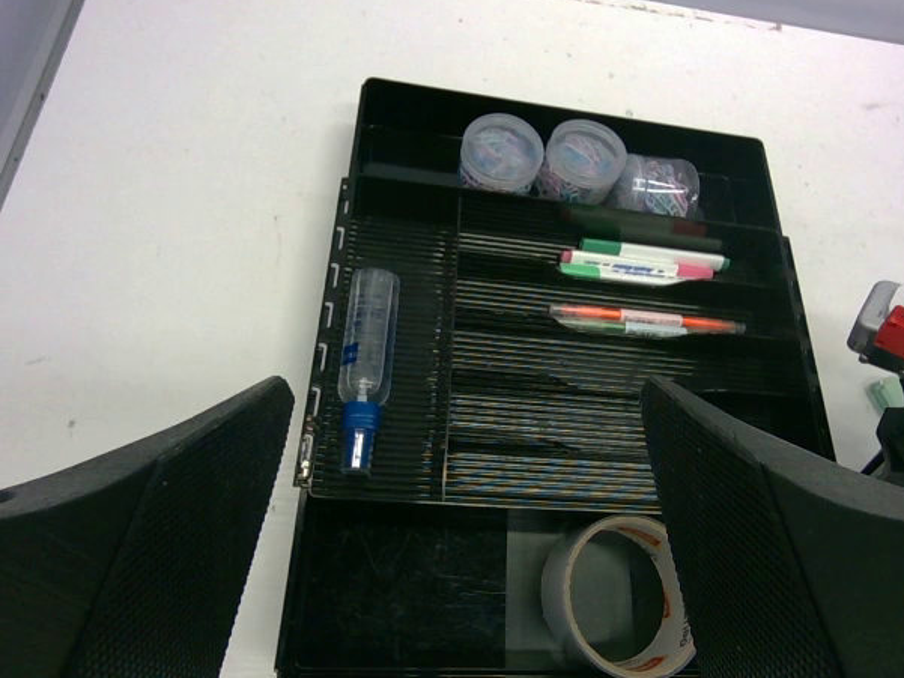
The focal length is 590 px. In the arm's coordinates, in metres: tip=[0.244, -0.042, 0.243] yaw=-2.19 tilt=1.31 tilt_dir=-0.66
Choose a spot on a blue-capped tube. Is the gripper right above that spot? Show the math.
Blue-capped tube: at (361, 355)
Going straight down, the gripper lands at: (409, 531)
Gap right in the image: about -0.036 m
Gap up in the image: about 0.099 m
Image right, in the arm's axes = (cos(yaw), sin(yaw)) = (cos(-2.19), sin(-2.19)) = (-0.580, -0.814)
Image up, in the arm's axes = (-sin(yaw), cos(yaw)) = (0.814, -0.580)
Move = gap right * image right + gap up * image up = -0.036 * (-0.580, -0.814) + 0.099 * (0.814, -0.580) = (0.101, -0.028) m
Target = tip + move = (0.244, -0.042) + (0.101, -0.028) = (0.345, -0.070) m
Distance to move = sqrt(0.101^2 + (-0.028)^2) = 0.105 m
Lined up (within 0.02 m)? 0.105 >= 0.02, so no
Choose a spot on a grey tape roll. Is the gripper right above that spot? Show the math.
Grey tape roll: at (617, 596)
Going straight down, the gripper lands at: (409, 531)
Gap right in the image: about 0.130 m
Gap up in the image: about -0.035 m
Image right, in the arm's axes = (cos(yaw), sin(yaw)) = (cos(-2.19), sin(-2.19)) = (-0.580, -0.814)
Image up, in the arm's axes = (-sin(yaw), cos(yaw)) = (0.814, -0.580)
Move = gap right * image right + gap up * image up = 0.130 * (-0.580, -0.814) + (-0.035) * (0.814, -0.580) = (-0.104, -0.086) m
Target = tip + move = (0.244, -0.042) + (-0.104, -0.086) = (0.140, -0.128) m
Distance to move = sqrt((-0.104)^2 + (-0.086)^2) = 0.135 m
Lined up (within 0.02 m)? 0.135 >= 0.02, so no
